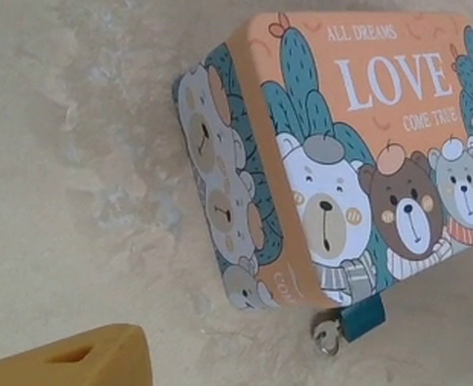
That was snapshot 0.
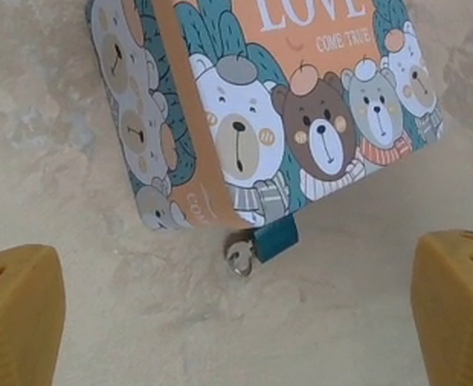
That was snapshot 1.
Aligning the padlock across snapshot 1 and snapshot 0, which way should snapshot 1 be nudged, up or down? down
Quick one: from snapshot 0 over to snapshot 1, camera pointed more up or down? down
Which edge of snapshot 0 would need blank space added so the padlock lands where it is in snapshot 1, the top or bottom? bottom
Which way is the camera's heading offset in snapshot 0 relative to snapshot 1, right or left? left
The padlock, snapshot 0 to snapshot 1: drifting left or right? left
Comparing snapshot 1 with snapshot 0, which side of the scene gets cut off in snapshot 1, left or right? left
